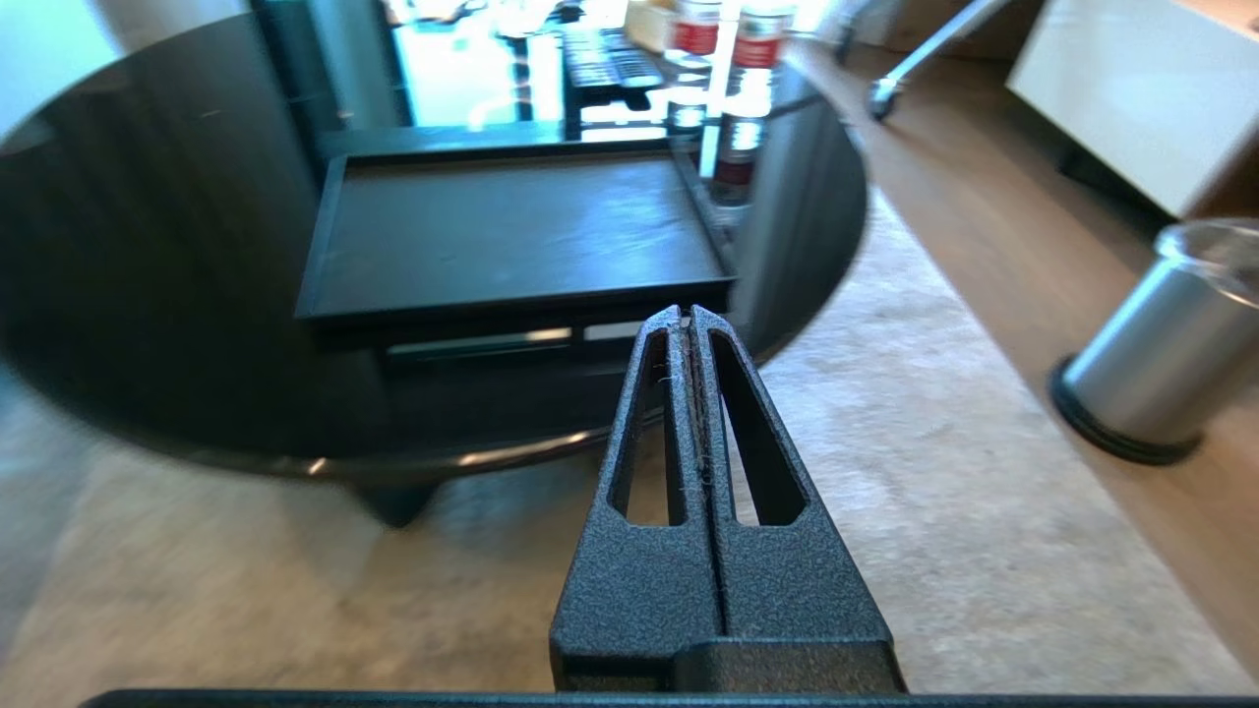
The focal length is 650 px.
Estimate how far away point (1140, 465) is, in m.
1.001
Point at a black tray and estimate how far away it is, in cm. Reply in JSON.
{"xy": [505, 239], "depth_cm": 54.7}
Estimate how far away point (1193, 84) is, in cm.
122.3
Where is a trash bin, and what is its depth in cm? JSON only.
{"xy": [1165, 365], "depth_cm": 91.3}
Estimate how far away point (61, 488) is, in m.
0.888
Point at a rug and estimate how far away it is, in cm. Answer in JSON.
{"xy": [211, 578], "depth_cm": 81.4}
